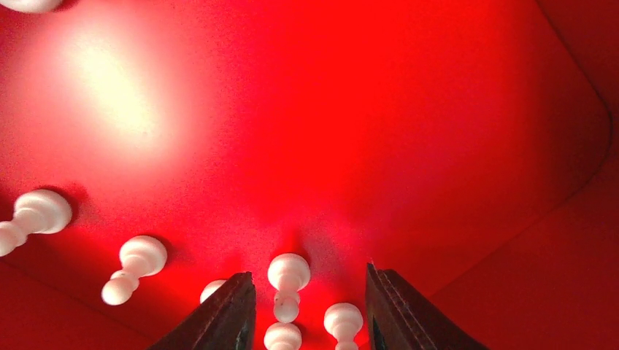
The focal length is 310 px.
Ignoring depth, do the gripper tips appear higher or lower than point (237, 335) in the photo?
In the photo, the gripper tips appear higher than point (237, 335).
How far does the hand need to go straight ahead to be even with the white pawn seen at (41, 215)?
About 1.2 cm.
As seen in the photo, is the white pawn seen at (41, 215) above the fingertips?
Yes.
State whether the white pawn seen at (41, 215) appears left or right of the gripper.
Easy: left.
